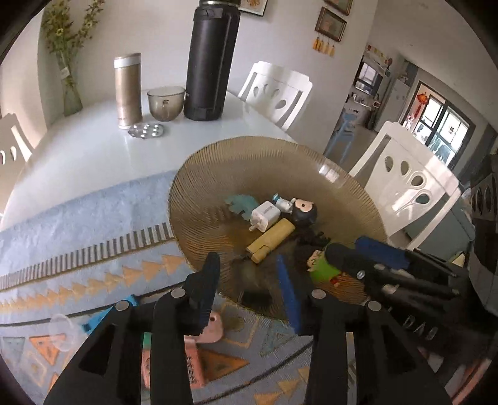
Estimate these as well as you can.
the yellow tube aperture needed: 2.5 centimeters
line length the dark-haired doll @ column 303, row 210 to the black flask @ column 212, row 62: 37.8 centimeters
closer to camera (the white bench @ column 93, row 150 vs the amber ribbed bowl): the amber ribbed bowl
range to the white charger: 24.2 centimeters
